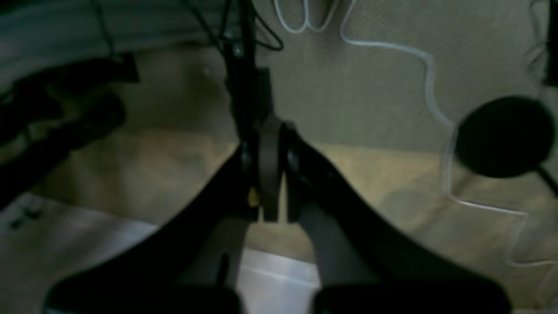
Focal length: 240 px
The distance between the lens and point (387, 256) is 5.2cm.
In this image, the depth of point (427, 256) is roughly 5.3cm.
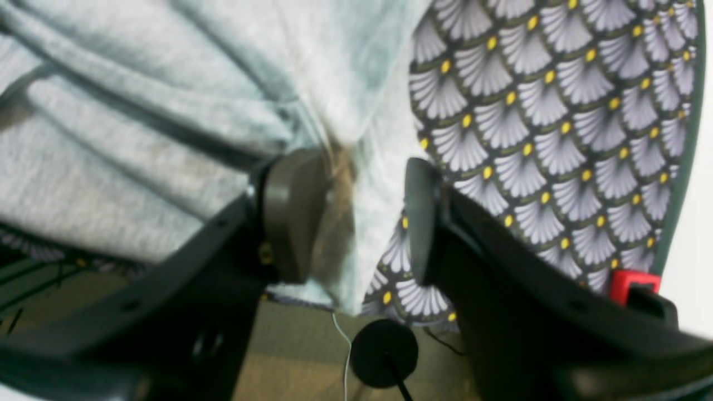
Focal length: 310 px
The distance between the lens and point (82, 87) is 11.5cm.
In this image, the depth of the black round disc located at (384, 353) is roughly 87.1cm.
